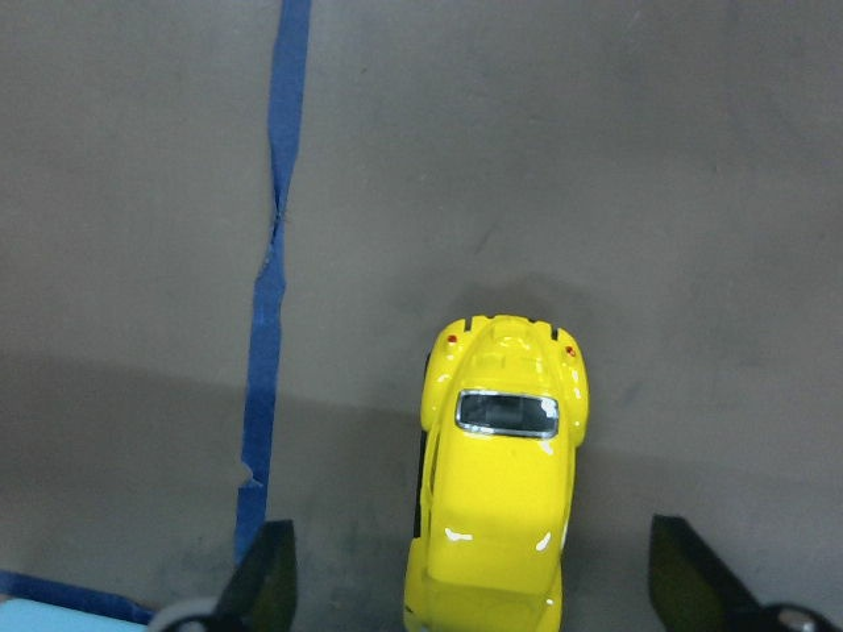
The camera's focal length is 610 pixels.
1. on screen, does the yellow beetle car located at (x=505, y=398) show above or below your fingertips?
Above.
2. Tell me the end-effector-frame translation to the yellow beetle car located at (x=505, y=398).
0.4 in to the right, 1.4 in up, 0.2 in forward.
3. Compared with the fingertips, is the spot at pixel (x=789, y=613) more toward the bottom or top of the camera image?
Bottom.
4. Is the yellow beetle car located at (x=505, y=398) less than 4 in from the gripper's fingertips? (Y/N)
Y.
